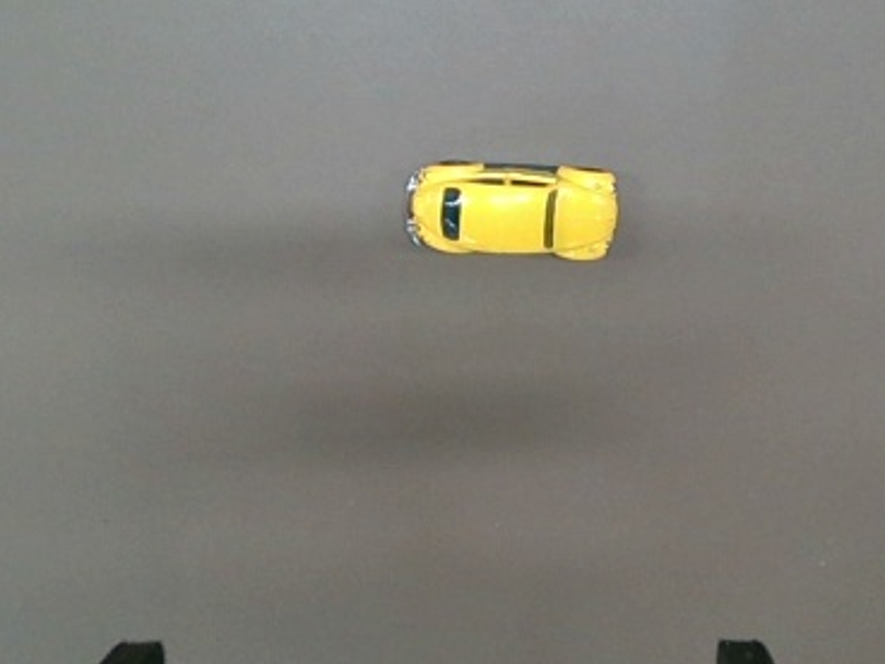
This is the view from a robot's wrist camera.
Operator: i wonder if the yellow beetle car is wider than 100 millimetres
Write 1 for yes and 0 for no.
Robot: 0
Operator: Longest side of the yellow beetle car — how long? A rough figure will do.
Robot: around 107 millimetres
Operator: At what distance from the camera does the yellow beetle car appear? A rough figure will do.
Robot: around 463 millimetres
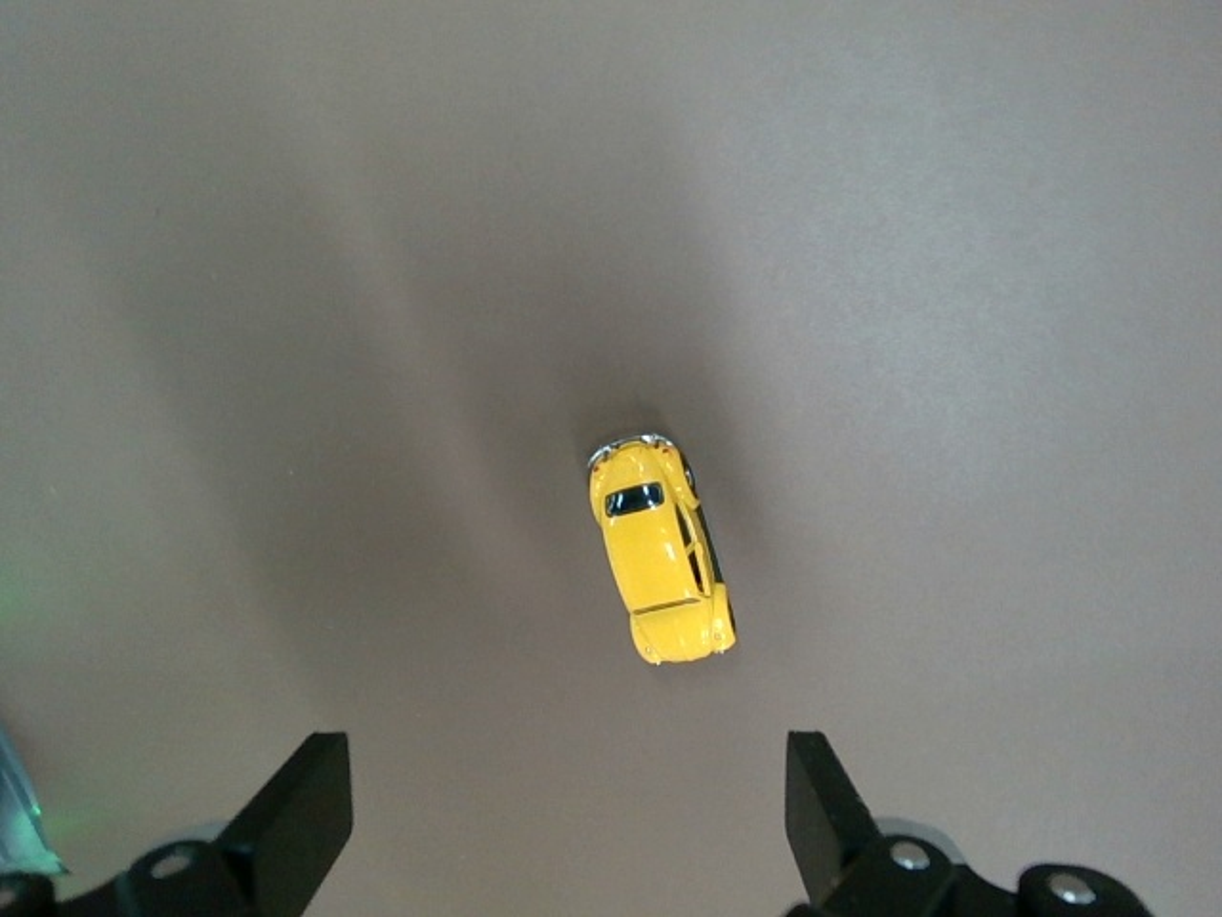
Operator: At what distance from the camera does the yellow beetle car appear? A rough figure will do.
Robot: around 317 millimetres
